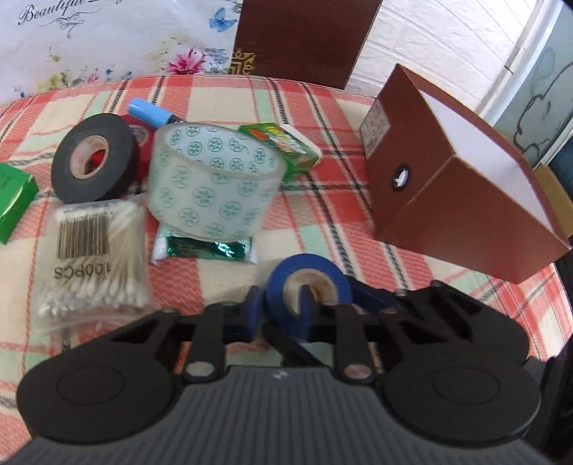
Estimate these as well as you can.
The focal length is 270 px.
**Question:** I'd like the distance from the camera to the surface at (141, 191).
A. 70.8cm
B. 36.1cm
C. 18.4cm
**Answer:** C.

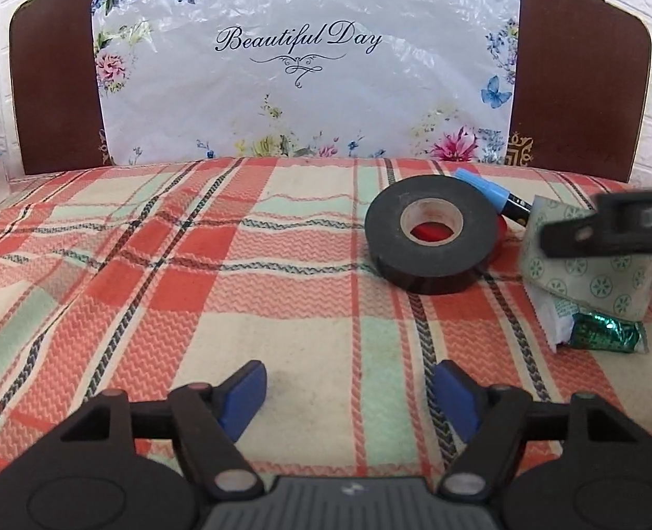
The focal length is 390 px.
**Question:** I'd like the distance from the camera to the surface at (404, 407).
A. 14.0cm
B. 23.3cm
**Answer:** A.

